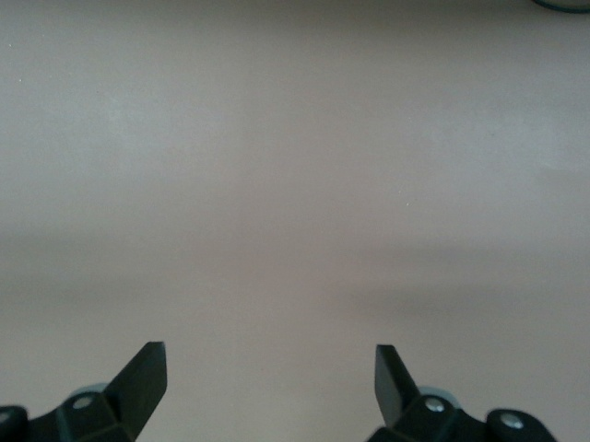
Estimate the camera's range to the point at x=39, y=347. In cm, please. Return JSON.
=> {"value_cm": 57.3}
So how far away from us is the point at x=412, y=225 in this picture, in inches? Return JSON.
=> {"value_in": 21.7}
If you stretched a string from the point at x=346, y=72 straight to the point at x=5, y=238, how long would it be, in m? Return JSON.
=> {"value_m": 0.581}
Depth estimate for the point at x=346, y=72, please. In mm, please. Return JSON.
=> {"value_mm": 523}
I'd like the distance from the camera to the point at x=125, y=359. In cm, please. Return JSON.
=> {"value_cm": 57.7}
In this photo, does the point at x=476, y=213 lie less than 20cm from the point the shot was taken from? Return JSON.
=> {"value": false}
